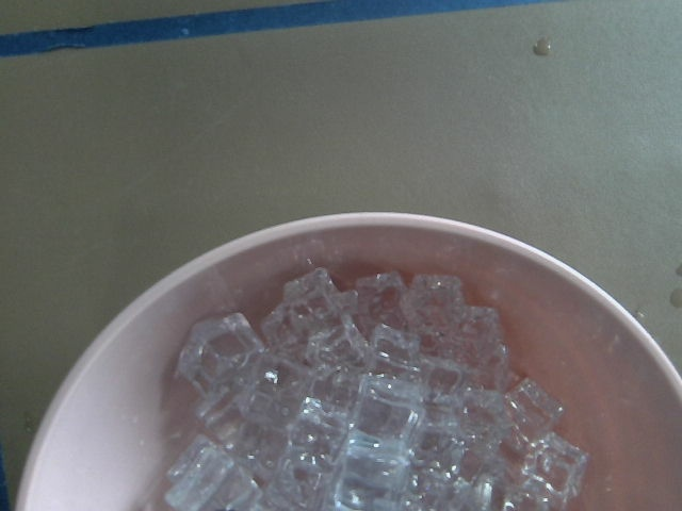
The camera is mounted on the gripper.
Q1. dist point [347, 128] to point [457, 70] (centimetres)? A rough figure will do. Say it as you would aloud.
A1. Six centimetres

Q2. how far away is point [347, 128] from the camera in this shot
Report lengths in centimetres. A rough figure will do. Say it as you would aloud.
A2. Twenty-three centimetres

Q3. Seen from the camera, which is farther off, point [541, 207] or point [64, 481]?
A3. Point [541, 207]

